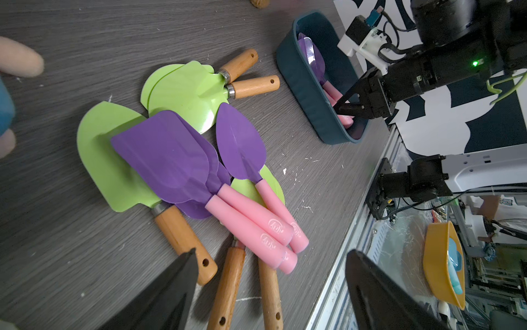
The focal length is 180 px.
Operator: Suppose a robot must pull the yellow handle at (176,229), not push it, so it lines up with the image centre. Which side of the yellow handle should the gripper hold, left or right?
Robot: Right.
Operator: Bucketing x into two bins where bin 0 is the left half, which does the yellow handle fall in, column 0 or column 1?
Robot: Column 0.
